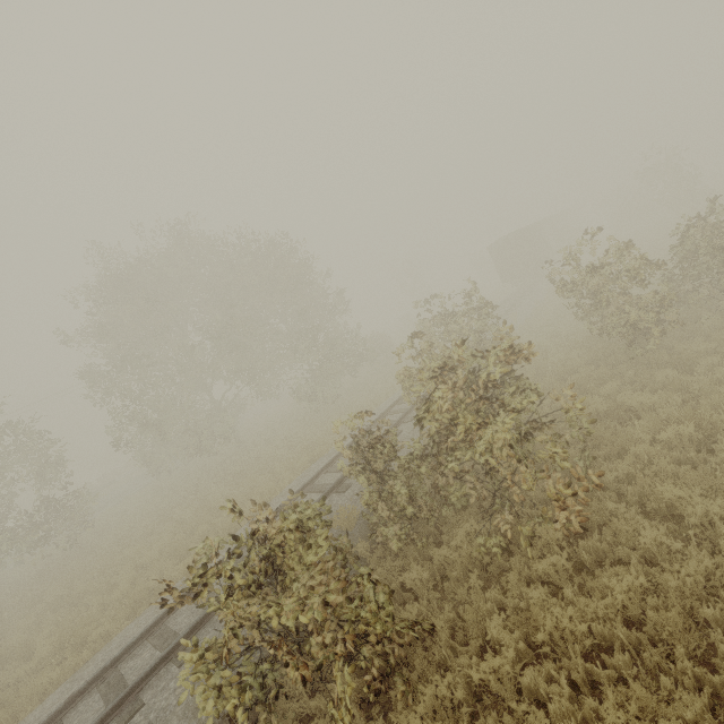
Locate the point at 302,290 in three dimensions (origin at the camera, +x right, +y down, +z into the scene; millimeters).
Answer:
(-4043, -4890, 24641)

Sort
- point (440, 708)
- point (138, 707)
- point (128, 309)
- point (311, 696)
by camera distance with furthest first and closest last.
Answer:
point (128, 309), point (138, 707), point (311, 696), point (440, 708)

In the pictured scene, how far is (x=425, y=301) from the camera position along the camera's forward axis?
15641 mm

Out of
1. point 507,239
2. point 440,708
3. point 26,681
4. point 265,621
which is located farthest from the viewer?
point 507,239

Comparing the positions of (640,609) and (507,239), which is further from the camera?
(507,239)

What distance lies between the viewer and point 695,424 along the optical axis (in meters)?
7.20

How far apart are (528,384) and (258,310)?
67.7 feet

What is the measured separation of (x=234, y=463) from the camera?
2052cm

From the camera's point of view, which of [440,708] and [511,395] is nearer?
[440,708]

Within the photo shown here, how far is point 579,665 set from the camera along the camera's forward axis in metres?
4.36

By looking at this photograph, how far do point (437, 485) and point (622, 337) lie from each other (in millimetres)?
7343

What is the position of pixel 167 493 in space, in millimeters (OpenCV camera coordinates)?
(-11539, 7839, 21531)

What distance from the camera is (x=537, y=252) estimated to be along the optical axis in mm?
32000

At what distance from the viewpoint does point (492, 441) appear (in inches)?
244

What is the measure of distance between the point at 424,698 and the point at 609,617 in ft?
8.93

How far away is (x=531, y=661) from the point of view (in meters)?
4.95

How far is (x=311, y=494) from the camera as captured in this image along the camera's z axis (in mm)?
11570

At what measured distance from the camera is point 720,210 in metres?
11.3

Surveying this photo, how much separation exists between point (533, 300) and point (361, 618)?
26.1 meters

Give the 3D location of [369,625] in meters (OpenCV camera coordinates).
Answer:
(0.10, 3.46, 4.76)

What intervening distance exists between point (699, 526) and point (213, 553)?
283 inches

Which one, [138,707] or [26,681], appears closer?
[138,707]
